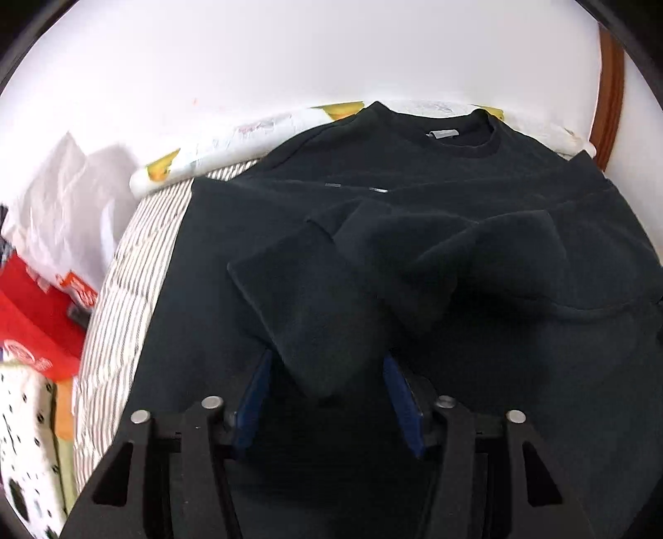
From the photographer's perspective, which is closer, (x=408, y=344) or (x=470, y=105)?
(x=408, y=344)

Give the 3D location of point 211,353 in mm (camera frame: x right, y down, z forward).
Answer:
(-61, 35, 121)

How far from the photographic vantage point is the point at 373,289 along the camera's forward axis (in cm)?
11.5

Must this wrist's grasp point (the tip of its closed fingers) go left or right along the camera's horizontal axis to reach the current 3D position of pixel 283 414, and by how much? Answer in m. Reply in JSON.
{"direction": "left", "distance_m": 0.020}

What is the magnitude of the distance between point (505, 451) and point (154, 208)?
1.211ft

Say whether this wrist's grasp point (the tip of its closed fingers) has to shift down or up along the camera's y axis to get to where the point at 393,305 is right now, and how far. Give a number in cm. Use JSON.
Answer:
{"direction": "up", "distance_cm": 2.7}

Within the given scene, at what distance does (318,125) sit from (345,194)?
0.404 feet

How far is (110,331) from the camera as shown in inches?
6.23

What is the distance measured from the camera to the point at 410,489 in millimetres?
81

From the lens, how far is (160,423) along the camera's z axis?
0.063 m

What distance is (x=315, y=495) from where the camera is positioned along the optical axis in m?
0.083

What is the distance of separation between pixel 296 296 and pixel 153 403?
101 mm

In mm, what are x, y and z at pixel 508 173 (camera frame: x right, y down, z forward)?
(193, -122, 203)

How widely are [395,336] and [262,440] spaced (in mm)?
78

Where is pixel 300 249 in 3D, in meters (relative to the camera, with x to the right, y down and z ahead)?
(-0.015, -0.021, 0.136)

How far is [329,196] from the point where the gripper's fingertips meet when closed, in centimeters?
11.5

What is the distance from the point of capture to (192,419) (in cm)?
6.4

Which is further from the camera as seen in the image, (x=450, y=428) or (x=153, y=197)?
(x=153, y=197)

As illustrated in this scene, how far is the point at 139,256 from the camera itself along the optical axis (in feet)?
0.676

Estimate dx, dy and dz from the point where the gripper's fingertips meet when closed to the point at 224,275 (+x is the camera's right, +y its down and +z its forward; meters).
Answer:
(-0.062, -0.042, 0.014)

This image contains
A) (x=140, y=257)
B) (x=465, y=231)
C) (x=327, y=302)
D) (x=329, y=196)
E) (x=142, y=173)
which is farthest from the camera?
(x=142, y=173)

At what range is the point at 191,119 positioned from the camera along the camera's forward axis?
0.257 meters

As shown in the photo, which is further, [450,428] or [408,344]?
[408,344]

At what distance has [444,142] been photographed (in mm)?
238

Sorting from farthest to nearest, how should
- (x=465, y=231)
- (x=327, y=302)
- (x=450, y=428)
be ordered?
(x=327, y=302) → (x=465, y=231) → (x=450, y=428)

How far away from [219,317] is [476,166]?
0.878ft

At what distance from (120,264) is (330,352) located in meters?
0.251
